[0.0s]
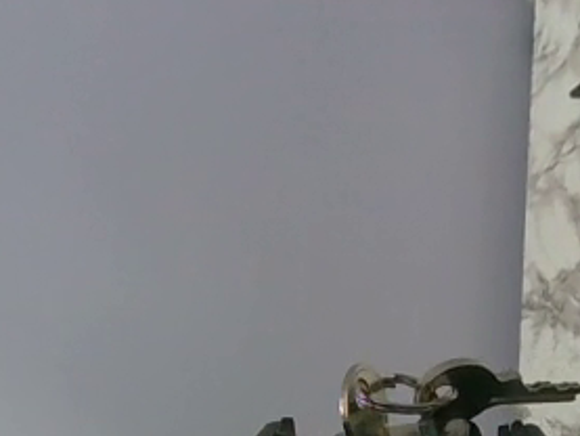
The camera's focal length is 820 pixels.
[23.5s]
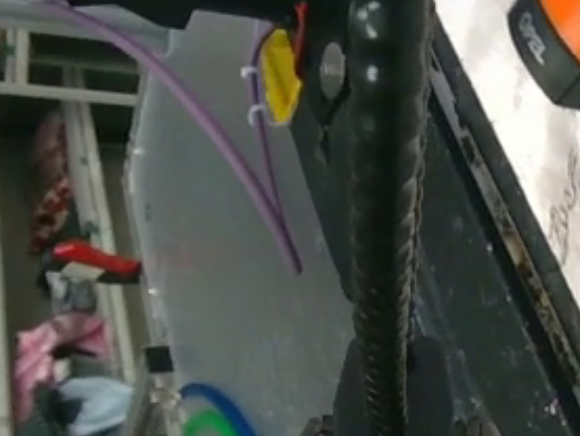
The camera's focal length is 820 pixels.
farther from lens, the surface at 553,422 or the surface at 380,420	the surface at 553,422
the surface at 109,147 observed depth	2974 mm
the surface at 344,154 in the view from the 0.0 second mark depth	950 mm
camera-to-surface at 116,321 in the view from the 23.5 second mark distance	2287 mm
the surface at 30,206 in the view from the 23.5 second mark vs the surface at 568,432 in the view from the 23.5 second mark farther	the surface at 30,206 in the view from the 23.5 second mark
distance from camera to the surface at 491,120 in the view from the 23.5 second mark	332 mm
